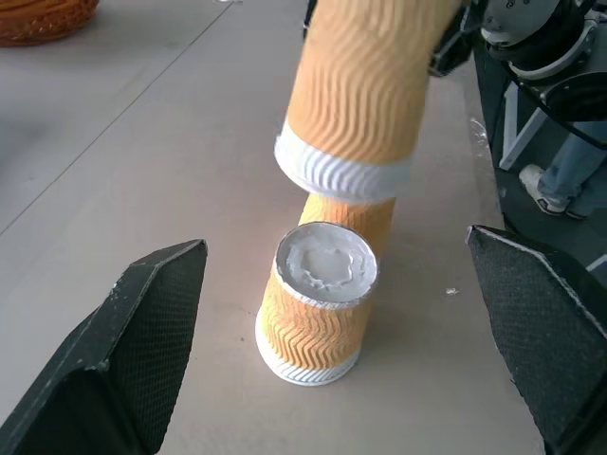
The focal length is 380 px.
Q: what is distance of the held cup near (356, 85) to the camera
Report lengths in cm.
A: Maybe 13.9 cm.
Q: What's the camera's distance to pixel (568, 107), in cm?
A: 30.9 cm.
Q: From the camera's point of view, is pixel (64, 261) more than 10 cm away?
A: yes
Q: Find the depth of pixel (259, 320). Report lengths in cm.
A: About 24.0 cm from the camera.
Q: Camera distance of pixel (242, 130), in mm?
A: Depth: 377 mm.
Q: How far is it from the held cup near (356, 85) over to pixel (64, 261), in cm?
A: Around 24.4 cm.
